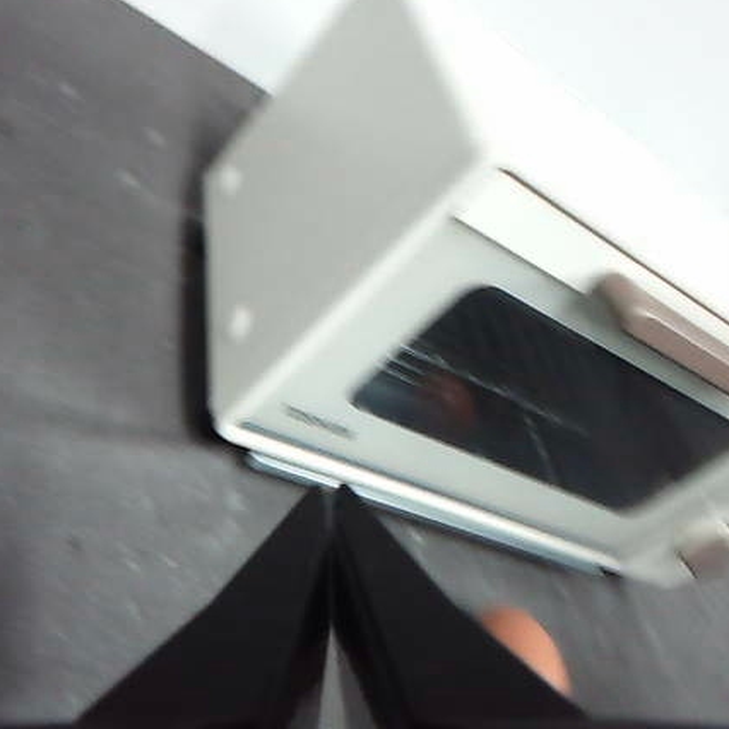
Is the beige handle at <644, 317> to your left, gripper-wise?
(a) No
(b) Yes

a

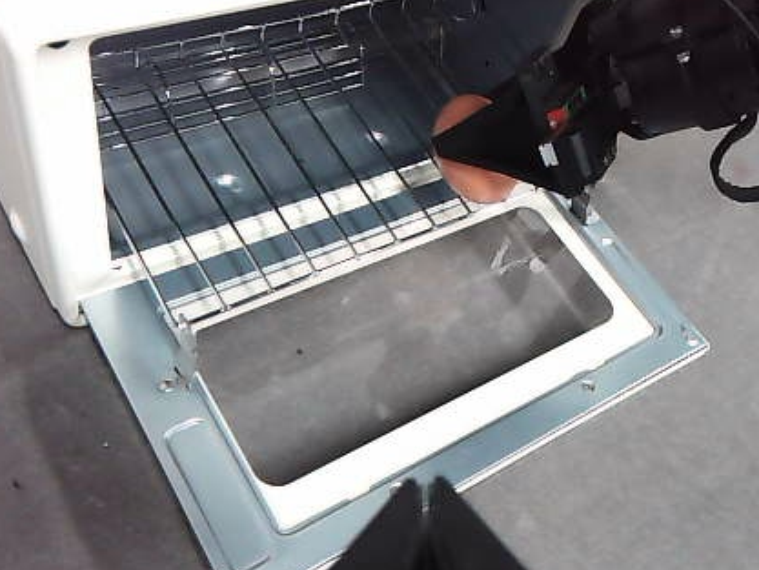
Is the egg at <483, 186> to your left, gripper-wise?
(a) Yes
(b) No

b

